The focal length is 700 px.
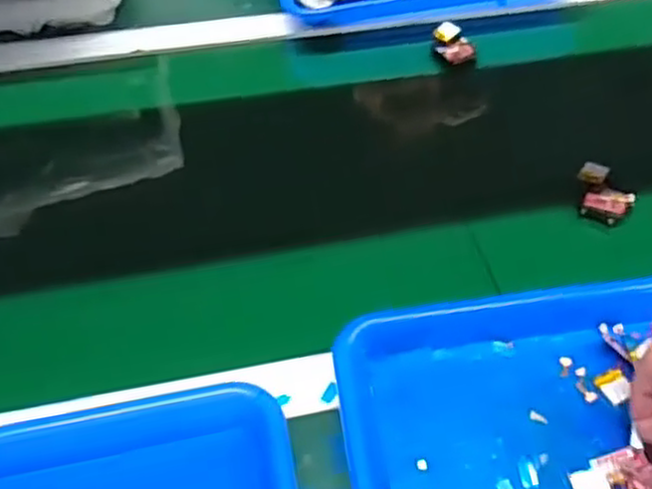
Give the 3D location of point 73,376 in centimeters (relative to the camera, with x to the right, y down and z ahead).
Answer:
(-32.4, 17.1, 93.6)

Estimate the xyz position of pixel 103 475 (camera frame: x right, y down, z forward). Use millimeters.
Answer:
(-124, 130, 407)

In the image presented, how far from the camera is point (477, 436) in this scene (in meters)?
0.410

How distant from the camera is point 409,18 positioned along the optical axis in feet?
2.378

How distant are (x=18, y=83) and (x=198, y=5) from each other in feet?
1.188

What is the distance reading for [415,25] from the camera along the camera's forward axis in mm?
723

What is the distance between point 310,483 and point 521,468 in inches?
4.74

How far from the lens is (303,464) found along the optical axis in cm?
40.9

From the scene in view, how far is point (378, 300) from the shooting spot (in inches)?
42.26

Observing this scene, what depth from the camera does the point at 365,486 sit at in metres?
0.379

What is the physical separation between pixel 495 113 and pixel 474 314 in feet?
1.963

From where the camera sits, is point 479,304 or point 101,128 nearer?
point 479,304

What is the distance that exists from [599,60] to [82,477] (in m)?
0.835

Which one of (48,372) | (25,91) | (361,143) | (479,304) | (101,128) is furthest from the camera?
(361,143)

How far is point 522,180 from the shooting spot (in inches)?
39.55

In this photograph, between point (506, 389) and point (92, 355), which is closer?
point (506, 389)

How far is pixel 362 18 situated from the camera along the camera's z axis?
2.378 feet

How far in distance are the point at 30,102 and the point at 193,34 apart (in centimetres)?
17.2

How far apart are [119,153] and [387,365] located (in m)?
0.481

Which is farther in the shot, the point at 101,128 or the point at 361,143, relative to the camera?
the point at 361,143

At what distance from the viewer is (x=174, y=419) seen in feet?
1.362

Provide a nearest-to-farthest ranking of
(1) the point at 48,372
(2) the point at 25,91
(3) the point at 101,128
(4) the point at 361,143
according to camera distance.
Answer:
(2) the point at 25,91, (3) the point at 101,128, (1) the point at 48,372, (4) the point at 361,143

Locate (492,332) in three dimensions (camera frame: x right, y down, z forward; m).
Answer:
(0.111, 0.058, 0.462)
